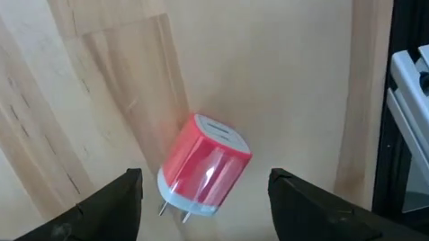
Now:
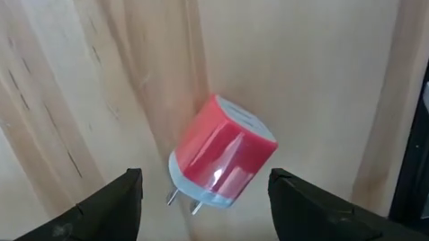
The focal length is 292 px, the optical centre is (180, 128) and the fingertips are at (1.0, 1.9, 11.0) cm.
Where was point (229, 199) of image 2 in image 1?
[213, 207]
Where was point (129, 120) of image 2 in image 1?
[119, 141]
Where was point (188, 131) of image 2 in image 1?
[172, 148]
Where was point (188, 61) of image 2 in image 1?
[168, 86]
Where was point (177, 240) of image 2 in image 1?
out of view
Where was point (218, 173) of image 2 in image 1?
[200, 184]
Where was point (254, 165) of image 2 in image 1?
[232, 176]
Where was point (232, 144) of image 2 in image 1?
[210, 158]
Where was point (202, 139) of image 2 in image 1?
[183, 155]
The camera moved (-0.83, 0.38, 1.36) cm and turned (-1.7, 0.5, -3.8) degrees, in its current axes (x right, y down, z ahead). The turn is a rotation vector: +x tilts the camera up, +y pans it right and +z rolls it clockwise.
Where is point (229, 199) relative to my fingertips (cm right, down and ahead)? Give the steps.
In image 1: (213, 207)
Lens distortion: small
Without the rotation = (213, 207) rotated by (1.7, -0.5, 3.8) degrees = (205, 200)
Shift in x = 205 - 229 = -24 px
Pixels from centre = 205 - 180 = 25 px
Depth = (focal length * move right - pixels from centre * move ahead) / shift = (292 * (-0.83) - 25 * 1.36) / (-24) = (-242.36 - 34) / (-24) = -276.36 / (-24) = 11.5 cm
Right of the camera = (x - centre x) * depth / focal length = (229 - 180) * 11.5 / 292 = 1.9 cm
Down from the camera = (y - centre y) * depth / focal length = (199 - 128) * 11.5 / 292 = 2.8 cm
From the fingertips = (right, down, depth) - fingertips = (1.9, 2.8, 11.5) - (1.0, 1.9, 11.0) = (0.9, 0.9, 0.5) cm
Between the fingers? maybe
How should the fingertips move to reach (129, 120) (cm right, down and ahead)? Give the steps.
In image 1: (119, 141)
Lens distortion: small
Without the rotation = (119, 141) rotated by (1.7, -0.5, 3.8) degrees = (116, 128)
Shift in x = 116 - 129 = -13 px
Pixels from centre = 116 - 180 = -64 px
Depth = (focal length * move right - pixels from centre * move ahead) / shift = (292 * (-0.83) - (-64) * 1.36) / (-13) = (-242.36 - (-87.04)) / (-13) = -155.32 / (-13) = 11.9 cm
Right of the camera = (x - centre x) * depth / focal length = (129 - 180) * 11.9 / 292 = -2.1 cm
Down from the camera = (y - centre y) * depth / focal length = (120 - 128) * 11.9 / 292 = -0.3 cm
From the fingertips = (right, down, depth) - fingertips = (-2.1, -0.3, 11.9) - (1.0, 1.9, 11.0) = (-3.1, -2.2, 0.9) cm
Between the fingers? no
